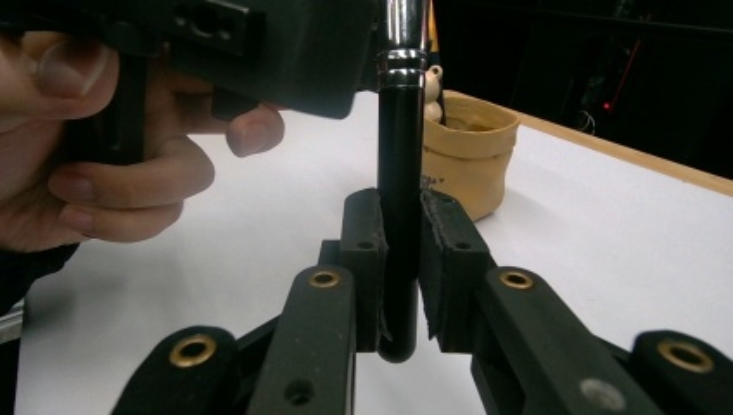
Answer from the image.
The distance from the camera to the makeup brush at (398, 215) is 87mm.
In camera coordinates, the spot at pixel (49, 211) has a depth of 154mm.
Measured from the camera, the spot at pixel (19, 363) is 179mm away.
The real-world distance between the makeup brush at (398, 215) and the spot at pixel (697, 220) is approximately 328mm.
The segment joining the spot at pixel (559, 135) and the spot at pixel (49, 211) has a length of 523mm.
Of the spot at pixel (559, 135) and the spot at pixel (241, 277), the one farther from the camera is the spot at pixel (559, 135).
From the viewpoint of this photo, the spot at pixel (704, 308) is 218mm away.
